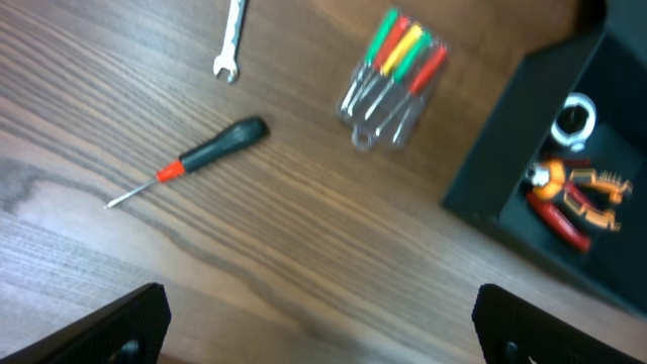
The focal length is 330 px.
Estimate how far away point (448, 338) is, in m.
0.346
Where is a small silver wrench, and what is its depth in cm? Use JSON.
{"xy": [225, 60], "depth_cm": 27.7}
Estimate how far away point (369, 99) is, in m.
0.300
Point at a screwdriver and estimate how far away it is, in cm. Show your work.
Position in the image: (244, 132)
Edges: (115, 198), (264, 123)
Size in pixels = sqrt((264 - 115)^2 + (198 - 123)^2) = 167 px
Real size ≈ 14.0 cm
Depth = focal length * real size / size in pixels = 330 * 14.0 / 167 = 27.7 cm
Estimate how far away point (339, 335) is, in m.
0.322
